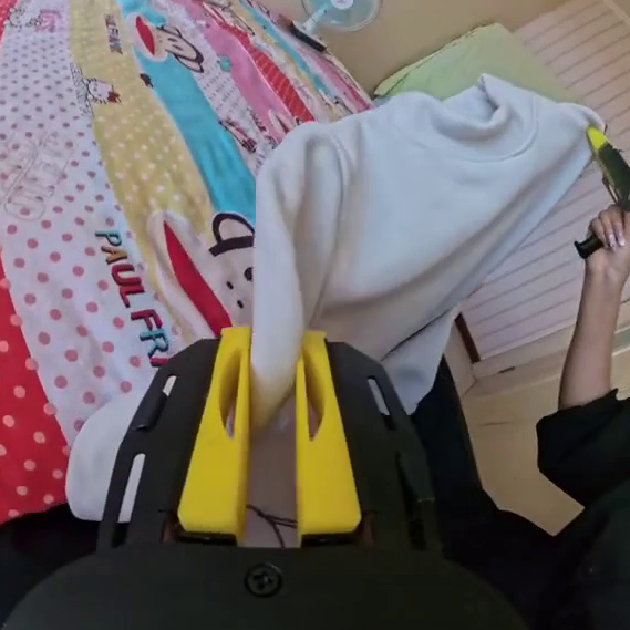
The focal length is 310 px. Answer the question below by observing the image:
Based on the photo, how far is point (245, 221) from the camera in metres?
0.320

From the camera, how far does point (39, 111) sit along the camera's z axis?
7.53 inches

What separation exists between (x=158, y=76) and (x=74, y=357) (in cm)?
43.4

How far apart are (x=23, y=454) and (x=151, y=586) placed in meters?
0.170

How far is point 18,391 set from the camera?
0.414ft

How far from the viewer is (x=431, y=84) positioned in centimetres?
175.6

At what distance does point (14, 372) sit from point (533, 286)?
8.750ft

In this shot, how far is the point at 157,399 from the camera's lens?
8.2 centimetres

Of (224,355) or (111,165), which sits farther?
(111,165)

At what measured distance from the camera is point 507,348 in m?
2.291

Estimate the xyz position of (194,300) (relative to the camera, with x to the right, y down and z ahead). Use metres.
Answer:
(-0.096, -0.013, 0.238)

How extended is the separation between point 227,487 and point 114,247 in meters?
0.213

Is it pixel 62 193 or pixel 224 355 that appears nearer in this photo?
pixel 224 355

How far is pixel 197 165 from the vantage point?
1.023ft

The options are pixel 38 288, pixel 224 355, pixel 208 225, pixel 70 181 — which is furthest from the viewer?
pixel 208 225

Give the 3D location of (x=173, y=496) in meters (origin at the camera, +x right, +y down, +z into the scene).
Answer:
(-0.031, 0.041, 0.058)

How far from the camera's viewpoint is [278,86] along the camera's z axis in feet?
1.987

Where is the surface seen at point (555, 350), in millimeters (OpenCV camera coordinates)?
(1838, 229, 1986)

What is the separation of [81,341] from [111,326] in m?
0.023

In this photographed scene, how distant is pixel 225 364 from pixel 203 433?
28 mm

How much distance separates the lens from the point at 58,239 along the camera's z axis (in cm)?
17.3

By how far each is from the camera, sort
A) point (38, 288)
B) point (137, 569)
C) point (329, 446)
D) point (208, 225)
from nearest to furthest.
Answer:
point (137, 569), point (329, 446), point (38, 288), point (208, 225)

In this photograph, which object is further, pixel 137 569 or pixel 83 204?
pixel 83 204
